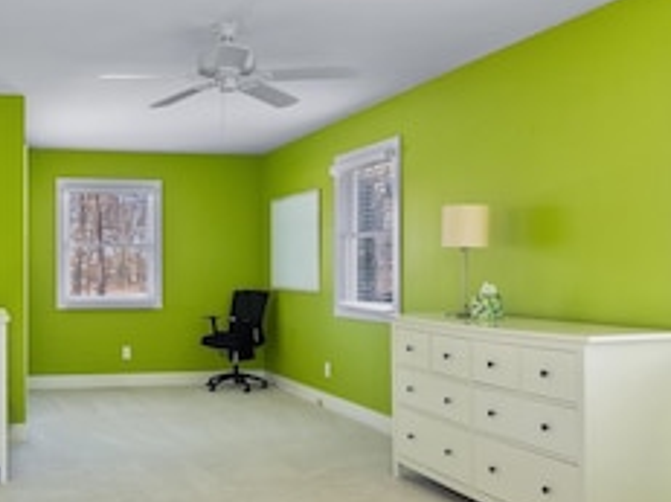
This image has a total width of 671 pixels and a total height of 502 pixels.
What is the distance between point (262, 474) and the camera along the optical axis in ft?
15.3

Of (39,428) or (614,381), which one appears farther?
(39,428)

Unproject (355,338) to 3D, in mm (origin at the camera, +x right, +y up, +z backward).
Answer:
(100, -707, -6510)

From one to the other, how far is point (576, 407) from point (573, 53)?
1.84 m

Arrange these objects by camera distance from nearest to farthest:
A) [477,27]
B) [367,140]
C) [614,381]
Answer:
[614,381] → [477,27] → [367,140]

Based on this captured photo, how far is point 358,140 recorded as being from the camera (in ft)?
21.2

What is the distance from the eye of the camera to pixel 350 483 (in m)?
4.59

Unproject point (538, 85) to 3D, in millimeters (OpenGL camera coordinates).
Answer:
(1007, 867, -4565)

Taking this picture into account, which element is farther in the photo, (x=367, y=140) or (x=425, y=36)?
(x=367, y=140)

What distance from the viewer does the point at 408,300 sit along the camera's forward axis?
584cm

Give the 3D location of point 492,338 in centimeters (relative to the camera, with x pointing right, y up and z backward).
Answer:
(69, -42, -399)

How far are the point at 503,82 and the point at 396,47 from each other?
644mm

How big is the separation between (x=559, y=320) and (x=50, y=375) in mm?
5021

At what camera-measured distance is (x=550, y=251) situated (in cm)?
451

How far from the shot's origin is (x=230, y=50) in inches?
155

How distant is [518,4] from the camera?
4046mm

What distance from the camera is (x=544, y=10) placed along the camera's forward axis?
4168 mm

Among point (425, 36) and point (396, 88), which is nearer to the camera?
point (425, 36)

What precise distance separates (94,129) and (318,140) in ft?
6.46

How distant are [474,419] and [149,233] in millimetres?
4678

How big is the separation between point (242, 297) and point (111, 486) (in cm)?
380

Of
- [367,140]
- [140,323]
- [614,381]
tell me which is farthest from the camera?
[140,323]

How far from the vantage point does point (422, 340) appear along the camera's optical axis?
15.0 ft
